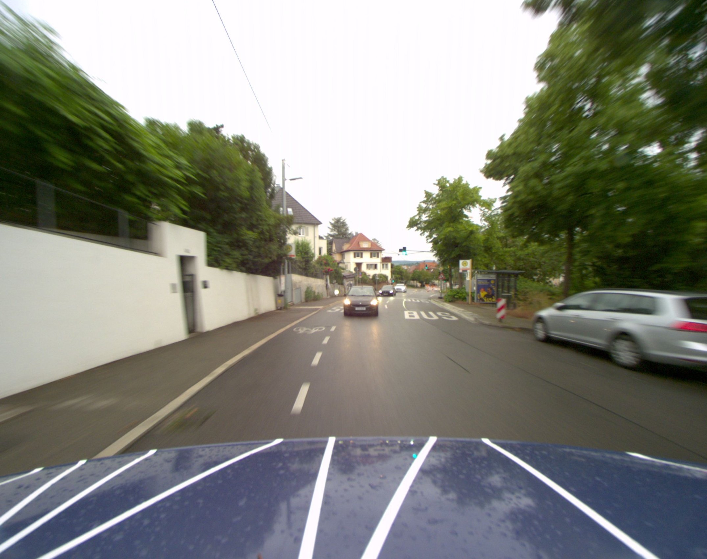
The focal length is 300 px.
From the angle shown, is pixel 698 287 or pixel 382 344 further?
pixel 698 287

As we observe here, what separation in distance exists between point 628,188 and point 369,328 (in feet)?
28.4

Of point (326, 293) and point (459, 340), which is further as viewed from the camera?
point (326, 293)

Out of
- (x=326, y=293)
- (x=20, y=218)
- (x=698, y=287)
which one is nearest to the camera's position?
(x=20, y=218)

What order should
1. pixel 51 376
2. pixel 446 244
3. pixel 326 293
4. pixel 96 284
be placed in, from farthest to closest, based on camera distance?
1. pixel 326 293
2. pixel 446 244
3. pixel 96 284
4. pixel 51 376

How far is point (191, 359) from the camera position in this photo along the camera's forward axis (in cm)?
612

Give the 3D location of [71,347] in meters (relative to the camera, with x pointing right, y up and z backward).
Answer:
(-4.54, -1.08, -4.42)

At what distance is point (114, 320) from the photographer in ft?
17.6

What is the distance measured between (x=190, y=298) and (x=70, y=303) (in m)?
4.03

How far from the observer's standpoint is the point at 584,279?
19077 mm

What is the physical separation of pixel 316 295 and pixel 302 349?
17.1m

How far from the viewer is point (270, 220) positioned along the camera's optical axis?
46.2ft

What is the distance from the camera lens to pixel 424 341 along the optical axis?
872 centimetres

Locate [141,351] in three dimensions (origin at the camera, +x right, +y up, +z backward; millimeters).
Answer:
(-4529, -1525, -5954)

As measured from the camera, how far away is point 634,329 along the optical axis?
5.68m

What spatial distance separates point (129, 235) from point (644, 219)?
13.9m

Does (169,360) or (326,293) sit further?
(326,293)

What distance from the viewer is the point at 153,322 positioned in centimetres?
646

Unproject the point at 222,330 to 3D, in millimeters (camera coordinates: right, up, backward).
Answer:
(-4504, -1740, -9763)

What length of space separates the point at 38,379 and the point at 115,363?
1.42m

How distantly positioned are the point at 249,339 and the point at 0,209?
5.71m

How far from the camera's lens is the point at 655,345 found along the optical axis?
17.2ft

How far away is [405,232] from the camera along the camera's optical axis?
1128 inches
